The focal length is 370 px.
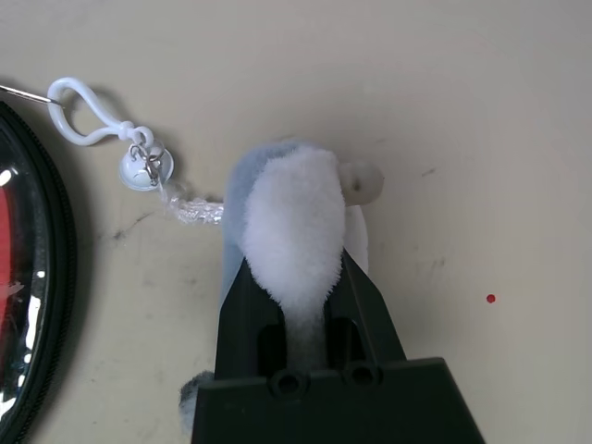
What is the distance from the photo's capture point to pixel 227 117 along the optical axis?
169 millimetres

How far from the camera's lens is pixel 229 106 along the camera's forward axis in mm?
169

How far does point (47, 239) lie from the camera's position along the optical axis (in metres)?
0.15

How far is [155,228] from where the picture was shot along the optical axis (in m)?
0.16

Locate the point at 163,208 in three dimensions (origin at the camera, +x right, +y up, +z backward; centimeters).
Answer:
(-5.7, 0.6, -16.3)

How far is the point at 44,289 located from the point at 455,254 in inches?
7.41

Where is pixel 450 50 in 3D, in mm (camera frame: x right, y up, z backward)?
(82, 88, -186)

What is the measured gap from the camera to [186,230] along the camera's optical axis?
0.542 ft

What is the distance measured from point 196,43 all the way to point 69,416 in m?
0.18

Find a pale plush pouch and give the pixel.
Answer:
[296, 213]

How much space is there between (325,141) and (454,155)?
6.7 centimetres

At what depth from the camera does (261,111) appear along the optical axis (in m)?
0.17

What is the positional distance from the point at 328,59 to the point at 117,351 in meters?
0.17

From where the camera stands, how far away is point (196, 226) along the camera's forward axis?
0.17m

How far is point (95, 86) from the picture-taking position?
0.16m
